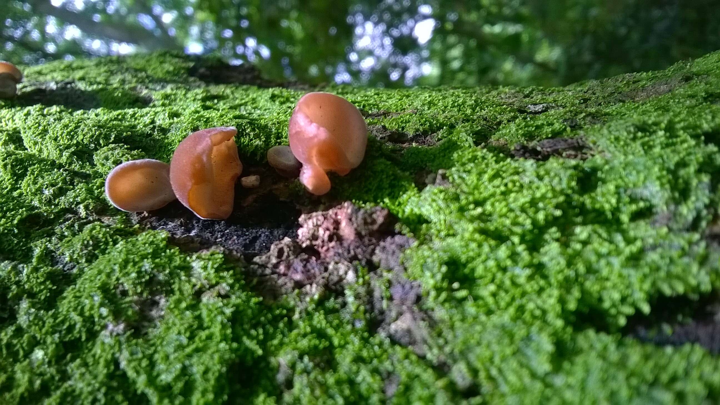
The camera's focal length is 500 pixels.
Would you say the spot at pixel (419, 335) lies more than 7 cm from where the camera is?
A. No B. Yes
B. Yes
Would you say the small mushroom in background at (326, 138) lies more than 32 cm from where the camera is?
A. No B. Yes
A. No
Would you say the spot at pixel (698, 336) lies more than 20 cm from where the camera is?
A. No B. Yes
A. No
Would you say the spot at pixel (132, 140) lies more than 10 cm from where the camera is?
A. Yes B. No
A. Yes
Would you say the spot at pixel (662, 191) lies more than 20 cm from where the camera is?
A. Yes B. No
B. No
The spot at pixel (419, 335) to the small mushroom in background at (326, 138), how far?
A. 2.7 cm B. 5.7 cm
B. 5.7 cm
